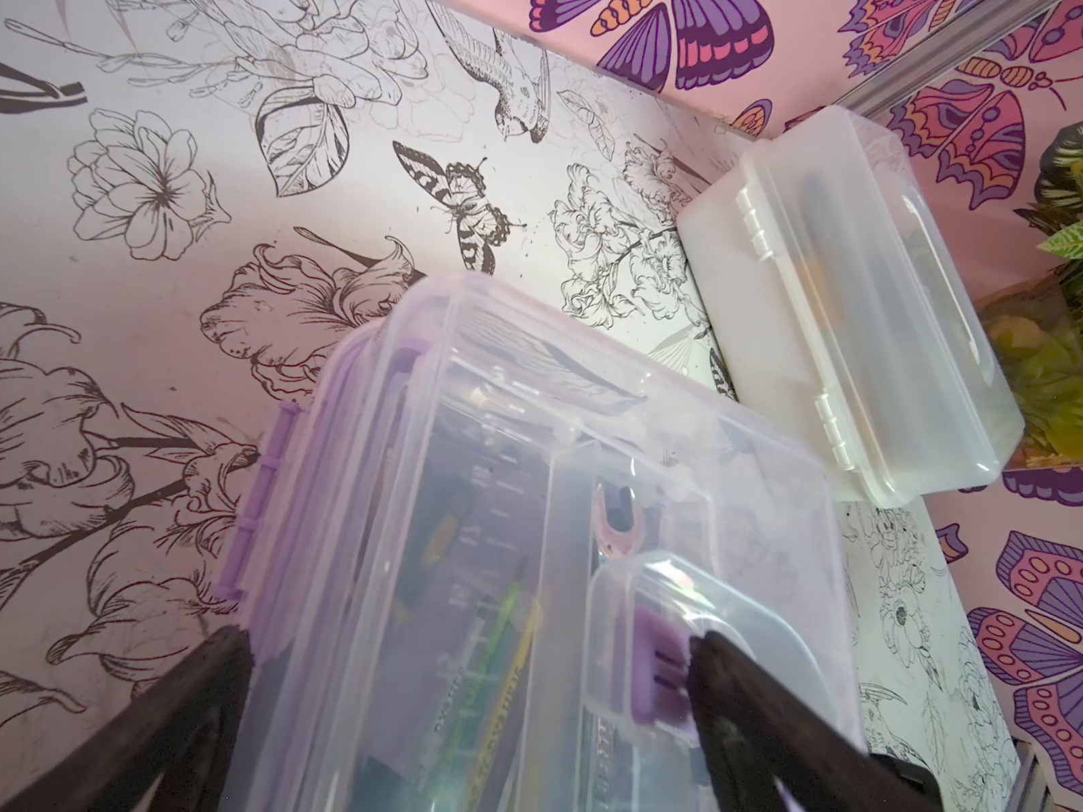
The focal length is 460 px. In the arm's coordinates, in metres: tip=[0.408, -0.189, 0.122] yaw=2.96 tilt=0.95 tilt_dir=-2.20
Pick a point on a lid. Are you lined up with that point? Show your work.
Lid: pixel (916, 407)
Where the gripper would land if it went straight down: (332, 619)
Gap right in the image ≈ 0.338 m
Gap up in the image ≈ 0.111 m
Image right, in the arm's axes = (cos(yaw), sin(yaw)) = (cos(2.96), sin(2.96)) = (-0.984, 0.181)
Image up, in the arm's axes = (-sin(yaw), cos(yaw)) = (-0.181, -0.984)
Move = gap right × image right + gap up × image up = 0.338 × (-0.984, 0.181) + 0.111 × (-0.181, -0.984) = (-0.353, -0.048) m
Target = tip + move = (0.408, -0.189) + (-0.353, -0.048) = (0.055, -0.237) m
Distance to move = √((-0.353)² + (-0.048)²) = 0.356 m
Lined up (within 0.02 m)? 0.356 ≥ 0.02, so no
